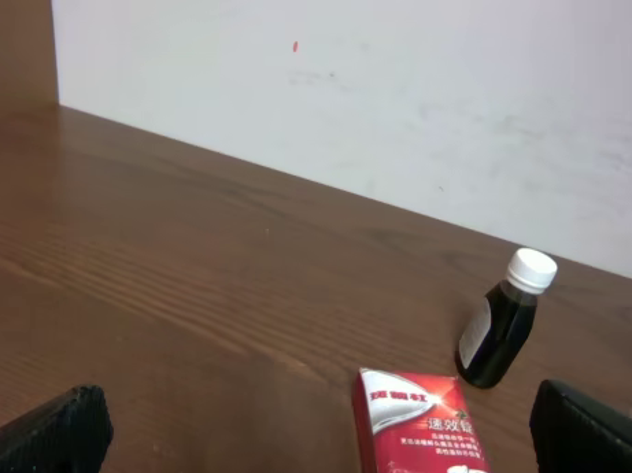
**If only the right half of the picture were kept, would the white cap seen at (531, 266) be cropped out?**
no

**If the photo were mistakenly rotated 180 degrees and then flipped left-to-right, which side of centre would the white cap seen at (531, 266) be on, right or left?**
right

